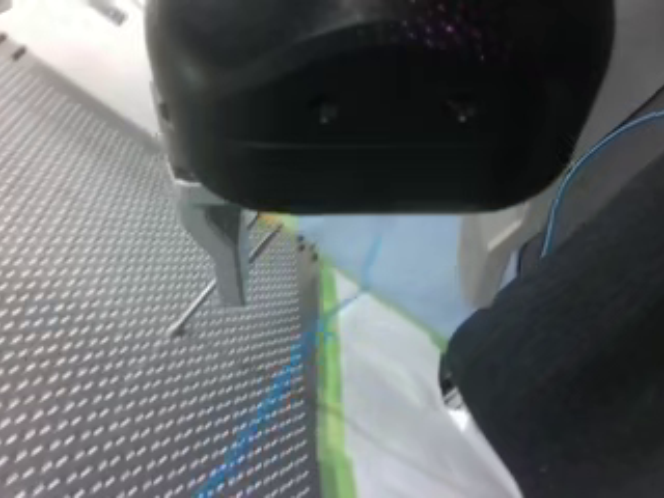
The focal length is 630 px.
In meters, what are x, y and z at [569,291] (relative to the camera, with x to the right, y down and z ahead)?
(0.371, 0.067, 1.004)

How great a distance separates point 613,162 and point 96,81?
113.7cm

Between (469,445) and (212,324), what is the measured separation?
496 millimetres

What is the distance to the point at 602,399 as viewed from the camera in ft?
2.992

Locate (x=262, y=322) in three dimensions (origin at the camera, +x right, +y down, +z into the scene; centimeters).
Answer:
(-8.8, 9.3, 79.2)

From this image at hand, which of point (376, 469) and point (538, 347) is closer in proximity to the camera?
point (376, 469)

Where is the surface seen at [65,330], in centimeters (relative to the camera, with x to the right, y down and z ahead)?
(-23.9, 7.4, 55.7)

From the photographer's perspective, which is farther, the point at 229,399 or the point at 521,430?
the point at 521,430

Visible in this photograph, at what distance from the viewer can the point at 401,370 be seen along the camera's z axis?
100.4cm

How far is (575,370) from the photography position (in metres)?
0.951

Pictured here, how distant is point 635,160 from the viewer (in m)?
1.372

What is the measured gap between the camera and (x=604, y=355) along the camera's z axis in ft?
3.038

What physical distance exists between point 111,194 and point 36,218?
0.447 feet

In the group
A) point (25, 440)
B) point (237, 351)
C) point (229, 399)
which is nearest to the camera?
point (25, 440)

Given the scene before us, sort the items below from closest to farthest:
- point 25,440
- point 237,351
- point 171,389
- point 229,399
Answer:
point 25,440 < point 171,389 < point 229,399 < point 237,351

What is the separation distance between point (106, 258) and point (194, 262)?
0.433ft

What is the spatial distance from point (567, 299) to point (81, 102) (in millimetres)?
784

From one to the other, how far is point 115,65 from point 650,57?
1.142 m

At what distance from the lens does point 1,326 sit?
1.680 ft

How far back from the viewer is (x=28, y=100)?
795mm

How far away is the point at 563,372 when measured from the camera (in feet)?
3.154

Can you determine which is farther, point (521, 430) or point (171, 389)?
point (521, 430)

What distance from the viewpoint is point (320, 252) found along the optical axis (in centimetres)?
109.3
